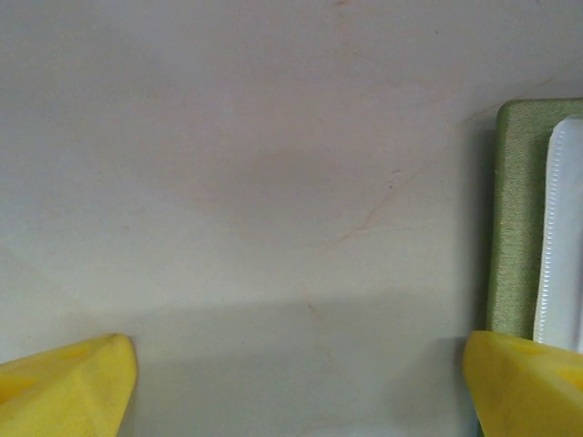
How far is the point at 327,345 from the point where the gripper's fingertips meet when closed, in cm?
0.9

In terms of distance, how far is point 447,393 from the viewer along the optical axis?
0.101 m

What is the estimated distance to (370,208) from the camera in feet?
0.313

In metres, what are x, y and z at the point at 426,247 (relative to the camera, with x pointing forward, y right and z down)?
(0.097, 0.037, 0.008)

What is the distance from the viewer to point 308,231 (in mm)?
95

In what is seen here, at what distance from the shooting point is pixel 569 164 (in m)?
0.088

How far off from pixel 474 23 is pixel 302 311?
8.9 cm

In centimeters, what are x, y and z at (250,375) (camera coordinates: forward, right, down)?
(9.7, -1.1, 4.3)

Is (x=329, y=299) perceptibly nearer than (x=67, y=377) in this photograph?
No

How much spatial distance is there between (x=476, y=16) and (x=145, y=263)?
108 mm

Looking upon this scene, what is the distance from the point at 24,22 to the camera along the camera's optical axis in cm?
8.7

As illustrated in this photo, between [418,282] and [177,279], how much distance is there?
0.065 m

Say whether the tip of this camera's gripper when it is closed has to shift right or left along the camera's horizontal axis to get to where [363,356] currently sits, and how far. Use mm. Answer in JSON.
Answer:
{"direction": "right", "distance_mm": 18}

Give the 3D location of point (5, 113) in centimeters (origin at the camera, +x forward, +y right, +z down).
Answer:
(8.8, -7.1, -2.6)

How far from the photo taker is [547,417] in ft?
0.211

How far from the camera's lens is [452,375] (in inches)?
3.96

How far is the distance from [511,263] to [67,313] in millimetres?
116

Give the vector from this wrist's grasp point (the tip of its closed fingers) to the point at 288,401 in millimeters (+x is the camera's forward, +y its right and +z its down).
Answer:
(5, -3, 16)

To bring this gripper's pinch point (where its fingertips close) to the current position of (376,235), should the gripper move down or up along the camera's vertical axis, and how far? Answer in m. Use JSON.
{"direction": "up", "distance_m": 0.030}

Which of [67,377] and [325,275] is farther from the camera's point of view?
[325,275]

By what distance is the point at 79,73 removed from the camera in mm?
88

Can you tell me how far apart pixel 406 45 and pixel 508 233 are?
0.181 ft

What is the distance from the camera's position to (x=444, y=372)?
0.100 m

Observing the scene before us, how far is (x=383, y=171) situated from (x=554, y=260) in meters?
0.049
